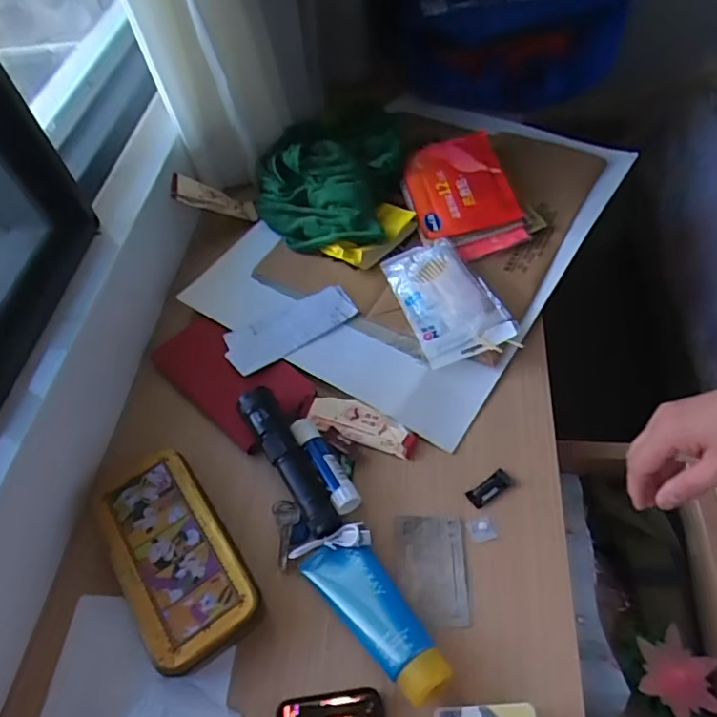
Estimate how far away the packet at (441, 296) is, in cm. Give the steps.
Edge pixels: (423, 245), (479, 354)
Physical size ≈ 13.6 cm
Apparent size = √((479 − 423)² + (354 − 245)²) = 123 px
Focal length ≈ 560 px
Depth = focal length × physical size / apparent size = 560 × 13.6 / 123 = 61.9 cm
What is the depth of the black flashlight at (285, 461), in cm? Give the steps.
Edge pixels: (248, 390), (332, 532)
Physical size ≈ 15.2 cm
Apparent size = √((332 − 248)² + (532 − 390)²) = 165 px
Depth = focal length × physical size / apparent size = 560 × 15.2 / 165 = 51.6 cm
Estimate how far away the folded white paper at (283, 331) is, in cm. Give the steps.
Edge pixels: (226, 359), (350, 298)
Physical size ≈ 15.3 cm
Apparent size = √((350 − 226)² + (359 − 298)²) = 138 px
Depth = focal length × physical size / apparent size = 560 × 15.3 / 138 = 62.1 cm
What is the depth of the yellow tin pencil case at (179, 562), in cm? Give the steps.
Edge pixels: (128, 475), (222, 649)
Physical size ≈ 17.0 cm
Apparent size = √((222 − 128)² + (649 − 475)²) = 198 px
Depth = focal length × physical size / apparent size = 560 × 17.0 / 198 = 48.1 cm
